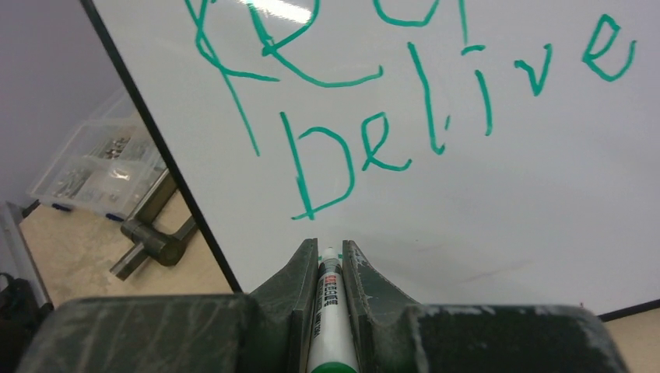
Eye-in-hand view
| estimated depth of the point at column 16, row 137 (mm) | 515 |
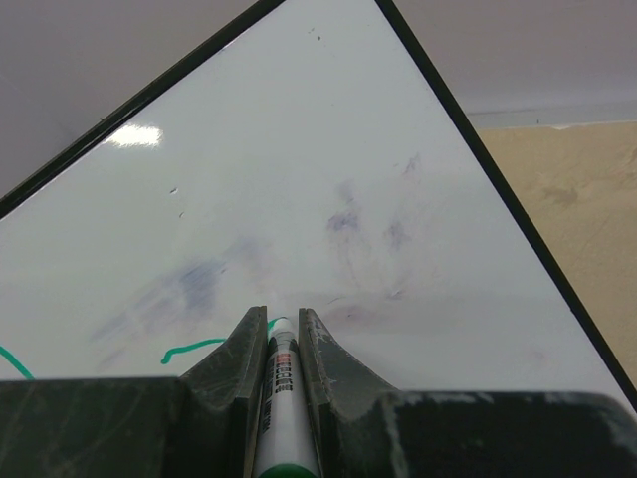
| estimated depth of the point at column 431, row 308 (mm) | 180 |
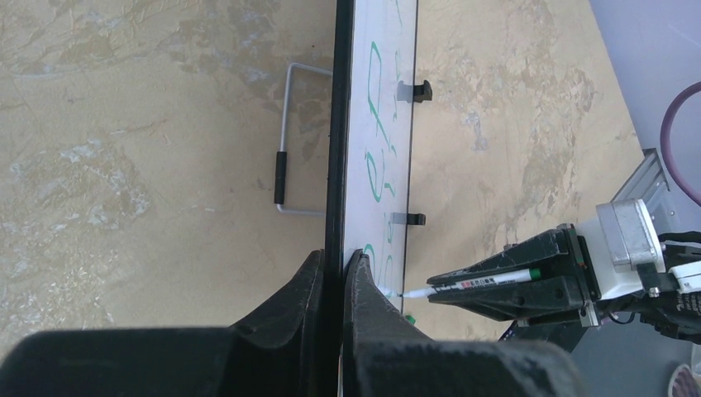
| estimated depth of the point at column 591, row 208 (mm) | 599 |
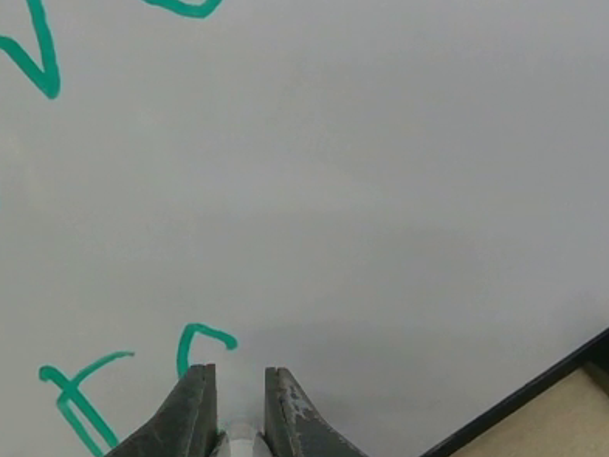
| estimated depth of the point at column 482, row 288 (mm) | 177 |
